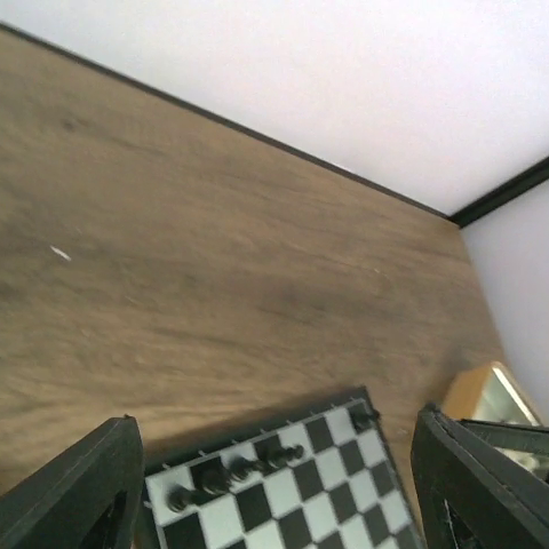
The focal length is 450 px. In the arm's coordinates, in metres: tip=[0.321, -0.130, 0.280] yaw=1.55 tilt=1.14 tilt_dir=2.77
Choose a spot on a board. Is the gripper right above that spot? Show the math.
Board: pixel (337, 498)
Spot straight below the gripper: (22, 529)
Gap right in the picture ≈ 0.255 m
Gap up in the picture ≈ 0.035 m
Picture right, in the arm's axes = (cos(yaw), sin(yaw)) = (cos(1.55), sin(1.55)) = (0.021, 1.000)
Picture up, in the arm's axes = (-sin(yaw), cos(yaw)) = (-1.000, 0.021)
Move = gap right · picture right + gap up · picture up = 0.255 · (0.021, 1.000) + 0.035 · (-1.000, 0.021) = (-0.030, 0.256) m
New position = tip + move = (0.321, -0.130) + (-0.030, 0.256) = (0.291, 0.126) m
Distance to move = √((-0.030)² + 0.256²) = 0.258 m
Lined up (within 0.02 m)? 0.258 ≥ 0.02, so no
